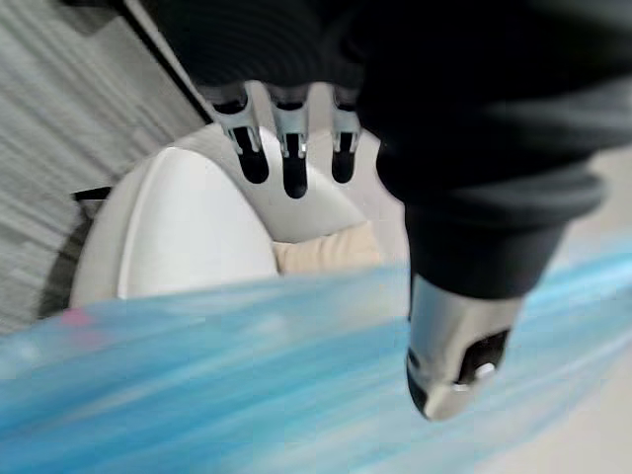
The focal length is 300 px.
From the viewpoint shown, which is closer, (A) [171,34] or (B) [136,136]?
(A) [171,34]

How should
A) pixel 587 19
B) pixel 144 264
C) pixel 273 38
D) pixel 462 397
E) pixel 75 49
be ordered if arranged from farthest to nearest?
1. pixel 75 49
2. pixel 144 264
3. pixel 462 397
4. pixel 273 38
5. pixel 587 19

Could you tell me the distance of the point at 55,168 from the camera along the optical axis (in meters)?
0.732

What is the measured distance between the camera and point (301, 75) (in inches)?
2.73

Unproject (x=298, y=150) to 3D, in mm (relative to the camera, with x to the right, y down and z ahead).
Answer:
(-14, -53, 167)

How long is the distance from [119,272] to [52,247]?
369 millimetres

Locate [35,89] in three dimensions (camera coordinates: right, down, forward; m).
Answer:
(-0.721, -0.388, 0.732)

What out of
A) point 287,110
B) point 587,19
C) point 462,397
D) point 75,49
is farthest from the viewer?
point 75,49

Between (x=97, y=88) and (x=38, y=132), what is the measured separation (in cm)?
31.1

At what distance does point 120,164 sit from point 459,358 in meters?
1.137

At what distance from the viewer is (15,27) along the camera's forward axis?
71.2cm

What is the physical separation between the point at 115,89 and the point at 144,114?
0.424 ft

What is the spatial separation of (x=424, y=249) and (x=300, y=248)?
83.2 centimetres

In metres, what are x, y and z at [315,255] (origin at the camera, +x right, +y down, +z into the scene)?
(-0.026, 0.030, 0.869)

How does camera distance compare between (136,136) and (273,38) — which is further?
(136,136)

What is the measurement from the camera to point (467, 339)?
0.213ft

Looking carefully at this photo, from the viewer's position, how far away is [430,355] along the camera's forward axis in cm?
7.5

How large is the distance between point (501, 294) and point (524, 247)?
0.011 m

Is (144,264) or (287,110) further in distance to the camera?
(144,264)

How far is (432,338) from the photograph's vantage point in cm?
7.1

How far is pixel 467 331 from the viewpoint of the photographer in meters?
0.063

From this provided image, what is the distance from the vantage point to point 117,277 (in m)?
0.460

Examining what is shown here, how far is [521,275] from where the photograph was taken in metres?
0.053
